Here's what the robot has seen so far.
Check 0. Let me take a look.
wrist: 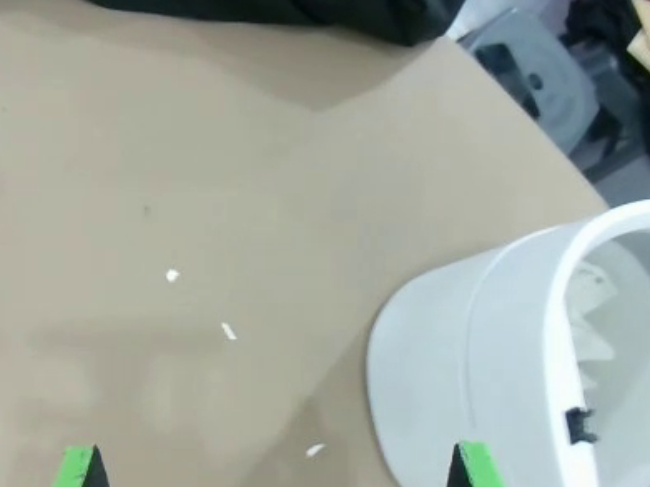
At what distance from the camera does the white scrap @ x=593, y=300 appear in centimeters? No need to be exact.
27 centimetres

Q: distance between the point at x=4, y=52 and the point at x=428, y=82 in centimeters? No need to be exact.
23 centimetres

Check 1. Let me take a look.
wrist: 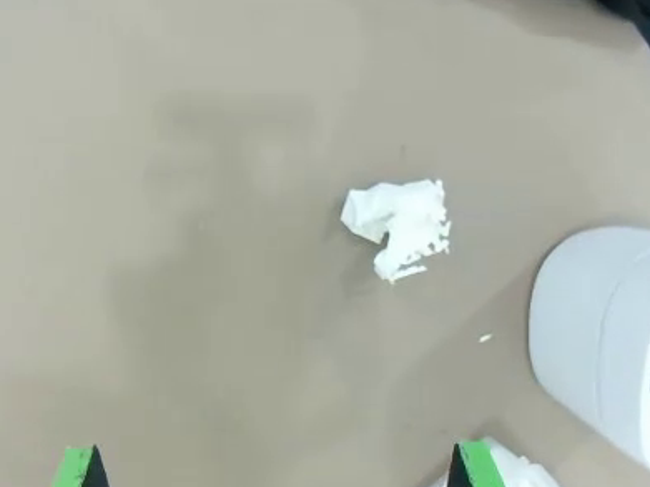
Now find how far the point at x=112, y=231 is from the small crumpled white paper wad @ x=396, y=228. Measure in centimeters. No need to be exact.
17 centimetres

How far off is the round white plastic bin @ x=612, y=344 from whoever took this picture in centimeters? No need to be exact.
30 centimetres

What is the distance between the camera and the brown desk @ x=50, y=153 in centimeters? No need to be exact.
35 centimetres

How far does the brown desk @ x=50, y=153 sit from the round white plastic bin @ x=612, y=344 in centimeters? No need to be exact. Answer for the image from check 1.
35 centimetres

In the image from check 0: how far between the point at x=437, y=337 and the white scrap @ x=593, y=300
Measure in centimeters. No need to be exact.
10 centimetres

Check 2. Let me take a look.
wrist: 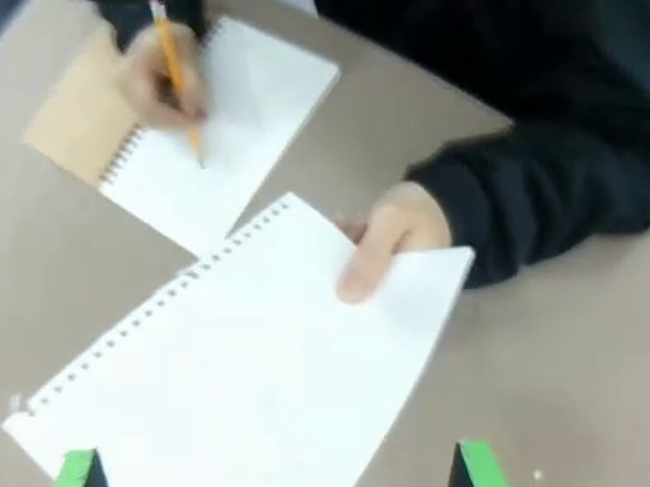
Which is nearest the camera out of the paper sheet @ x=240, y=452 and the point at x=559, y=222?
the paper sheet @ x=240, y=452

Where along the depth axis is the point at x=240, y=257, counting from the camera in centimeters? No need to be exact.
32 centimetres

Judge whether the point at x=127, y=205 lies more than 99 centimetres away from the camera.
nope

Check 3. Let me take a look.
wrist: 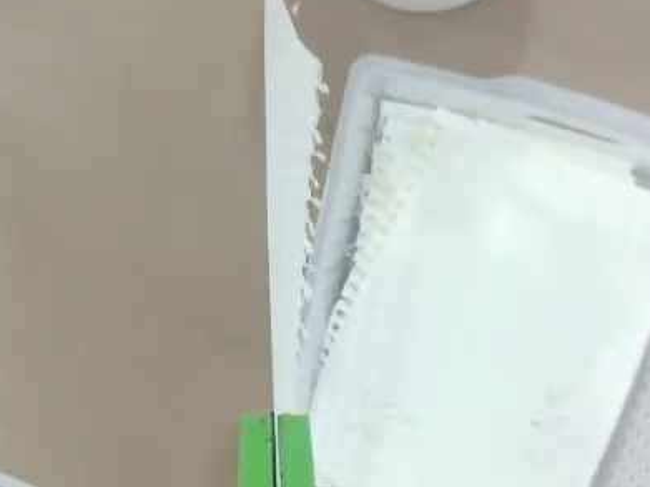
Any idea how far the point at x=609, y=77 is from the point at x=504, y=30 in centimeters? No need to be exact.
7 centimetres

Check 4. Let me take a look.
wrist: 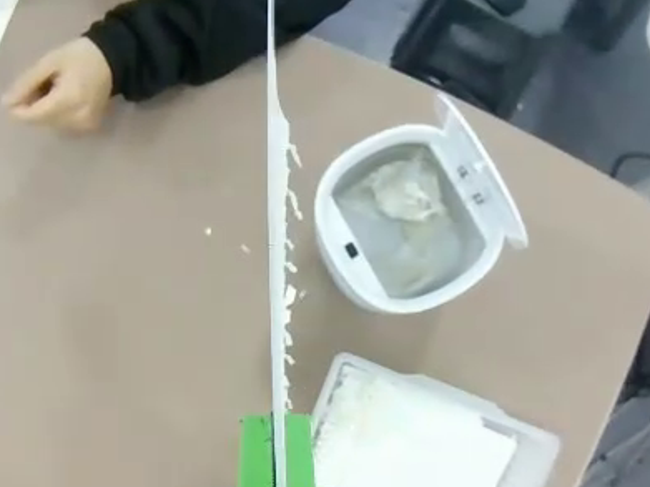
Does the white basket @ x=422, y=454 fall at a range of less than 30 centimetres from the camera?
nope

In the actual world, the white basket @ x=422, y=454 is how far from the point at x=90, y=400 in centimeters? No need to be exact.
33 centimetres

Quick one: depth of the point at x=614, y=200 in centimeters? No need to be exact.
58 centimetres

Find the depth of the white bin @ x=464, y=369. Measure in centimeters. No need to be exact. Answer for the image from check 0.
21 centimetres

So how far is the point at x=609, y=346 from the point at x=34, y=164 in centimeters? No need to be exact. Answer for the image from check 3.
37 centimetres

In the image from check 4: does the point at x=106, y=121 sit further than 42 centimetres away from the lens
yep

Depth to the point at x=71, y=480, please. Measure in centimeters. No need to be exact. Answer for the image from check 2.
11 centimetres

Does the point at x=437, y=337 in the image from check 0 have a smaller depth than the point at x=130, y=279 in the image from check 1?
yep

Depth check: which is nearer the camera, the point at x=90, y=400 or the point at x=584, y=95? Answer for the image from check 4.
the point at x=90, y=400

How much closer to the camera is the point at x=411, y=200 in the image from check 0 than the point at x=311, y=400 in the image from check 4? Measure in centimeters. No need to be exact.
24 centimetres

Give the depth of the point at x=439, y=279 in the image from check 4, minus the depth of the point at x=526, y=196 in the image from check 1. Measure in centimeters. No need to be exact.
12 centimetres

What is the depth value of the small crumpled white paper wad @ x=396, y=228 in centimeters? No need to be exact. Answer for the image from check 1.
37 centimetres

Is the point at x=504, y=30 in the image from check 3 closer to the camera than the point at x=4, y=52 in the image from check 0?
nope

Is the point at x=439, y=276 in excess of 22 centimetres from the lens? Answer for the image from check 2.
yep

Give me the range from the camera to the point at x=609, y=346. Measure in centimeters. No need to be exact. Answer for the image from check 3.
32 centimetres

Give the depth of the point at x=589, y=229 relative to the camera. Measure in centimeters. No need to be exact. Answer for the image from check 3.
32 centimetres

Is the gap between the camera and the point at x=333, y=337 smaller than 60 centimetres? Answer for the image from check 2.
yep

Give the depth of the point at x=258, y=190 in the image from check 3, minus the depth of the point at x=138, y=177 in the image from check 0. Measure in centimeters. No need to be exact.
7 centimetres

